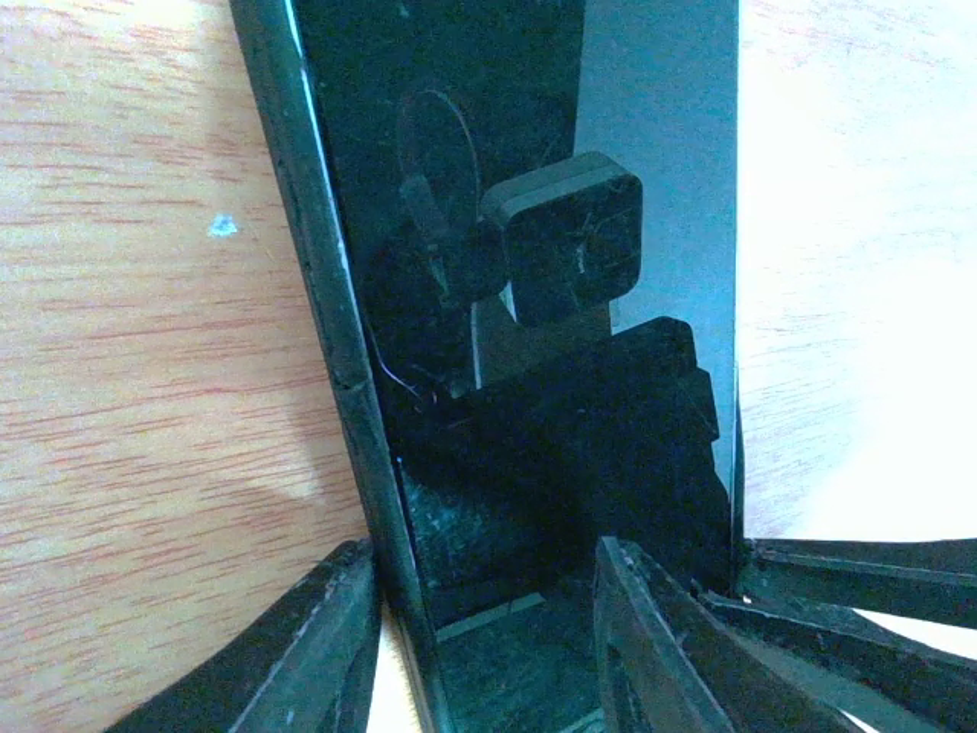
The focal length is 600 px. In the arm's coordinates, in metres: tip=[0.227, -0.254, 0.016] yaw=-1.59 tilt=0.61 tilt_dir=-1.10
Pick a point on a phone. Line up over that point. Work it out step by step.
Phone: at (507, 171)
Going straight down, the gripper lands at: (477, 564)
Error right in the picture ≈ 0.004 m
Error up in the picture ≈ 0.062 m
Picture right, in the arm's axes = (cos(yaw), sin(yaw)) = (cos(-1.59), sin(-1.59)) = (-0.019, -1.000)
Picture up, in the arm's axes = (-sin(yaw), cos(yaw)) = (1.000, -0.019)
Move = error right · picture right + error up · picture up = 0.004 · (-0.019, -1.000) + 0.062 · (1.000, -0.019) = (0.062, -0.005) m
Target = tip + move = (0.227, -0.254) + (0.062, -0.005) = (0.289, -0.259) m
Distance to move = √(0.062² + (-0.005)²) = 0.062 m
Already lined up (within 0.02 m)? 0.062 ≥ 0.02, so no
